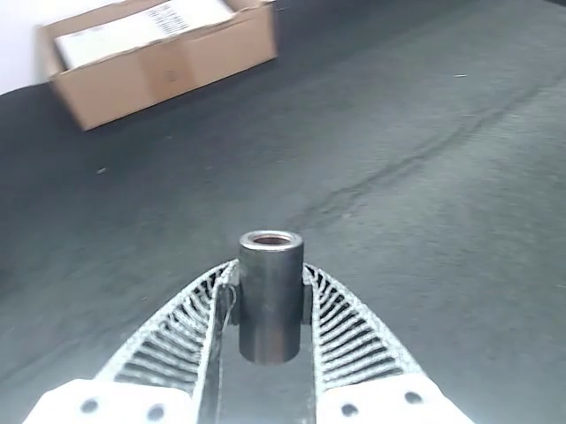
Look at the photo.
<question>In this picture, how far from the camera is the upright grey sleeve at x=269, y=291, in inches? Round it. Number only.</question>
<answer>5</answer>
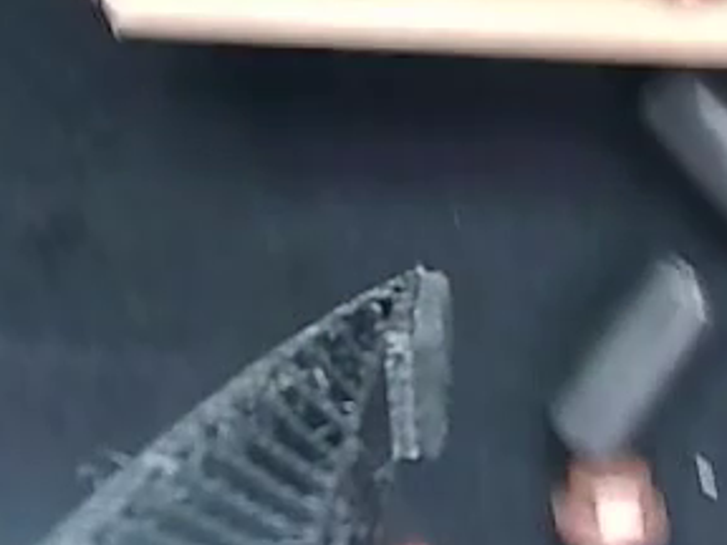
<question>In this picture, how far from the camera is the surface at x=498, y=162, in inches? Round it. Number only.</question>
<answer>9</answer>
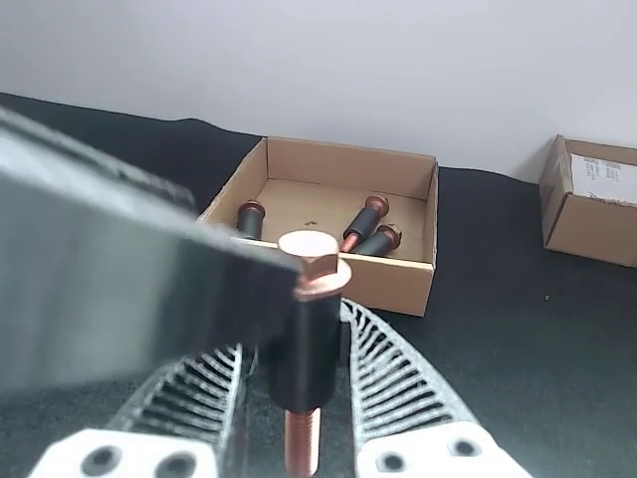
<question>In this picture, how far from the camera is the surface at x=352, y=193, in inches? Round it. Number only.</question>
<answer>16</answer>
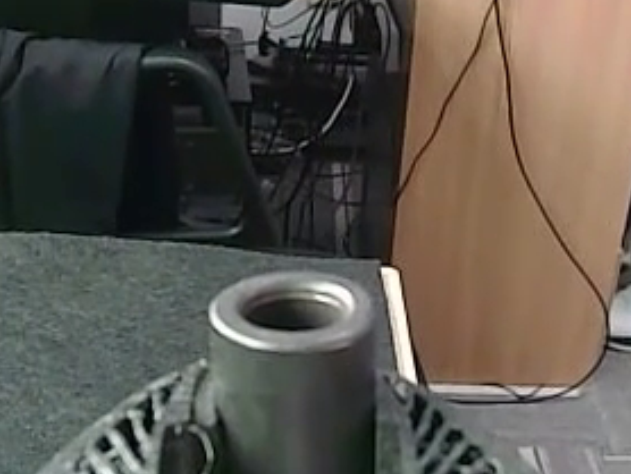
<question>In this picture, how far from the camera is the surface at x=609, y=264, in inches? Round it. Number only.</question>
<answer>47</answer>
